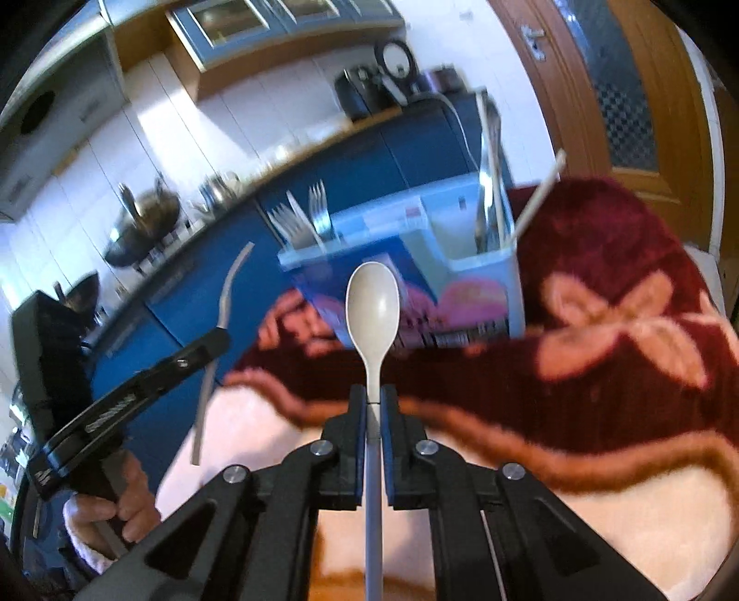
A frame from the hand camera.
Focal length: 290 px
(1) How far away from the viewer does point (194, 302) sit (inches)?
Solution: About 23.9 inches.
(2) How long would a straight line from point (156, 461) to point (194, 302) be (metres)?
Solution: About 0.507 metres.
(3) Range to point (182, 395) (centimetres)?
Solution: About 62.3 centimetres.
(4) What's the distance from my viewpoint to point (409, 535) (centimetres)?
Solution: About 12.8 centimetres.
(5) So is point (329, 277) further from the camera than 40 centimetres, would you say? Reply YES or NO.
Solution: NO.
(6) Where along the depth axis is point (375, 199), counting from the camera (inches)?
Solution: About 32.8 inches.
